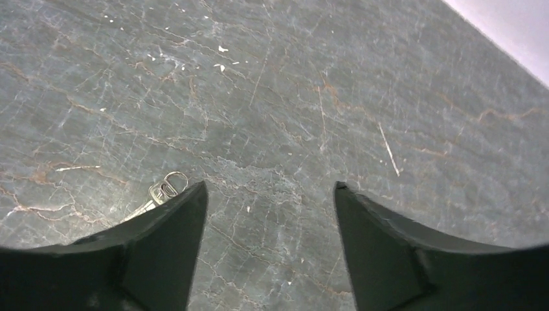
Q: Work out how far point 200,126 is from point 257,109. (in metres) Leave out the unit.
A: 0.065
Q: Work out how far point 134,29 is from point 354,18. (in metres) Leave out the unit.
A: 0.287
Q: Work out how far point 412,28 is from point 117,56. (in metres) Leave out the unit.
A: 0.405
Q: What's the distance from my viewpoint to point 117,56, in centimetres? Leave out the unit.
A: 28.4
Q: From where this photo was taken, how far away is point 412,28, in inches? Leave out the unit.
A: 16.6
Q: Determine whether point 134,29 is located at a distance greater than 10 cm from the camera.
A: Yes
